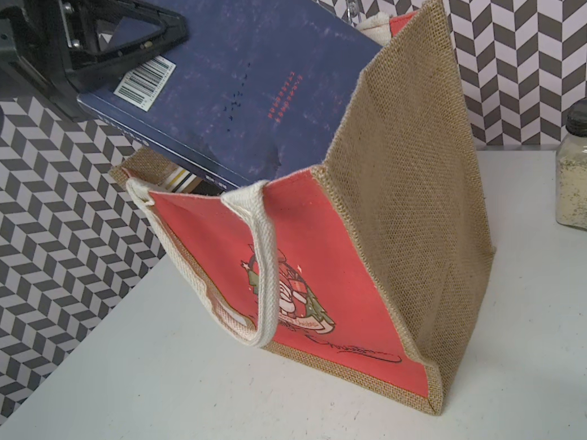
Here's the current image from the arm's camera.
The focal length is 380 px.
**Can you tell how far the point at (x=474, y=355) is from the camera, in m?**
0.330 m.

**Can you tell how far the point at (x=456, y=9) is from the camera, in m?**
0.491 m.

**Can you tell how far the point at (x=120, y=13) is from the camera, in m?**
0.277 m.

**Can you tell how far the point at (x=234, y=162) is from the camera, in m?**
0.278 m.

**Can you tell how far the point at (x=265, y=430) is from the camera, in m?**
0.361 m.

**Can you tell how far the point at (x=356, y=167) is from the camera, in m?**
0.208 m.

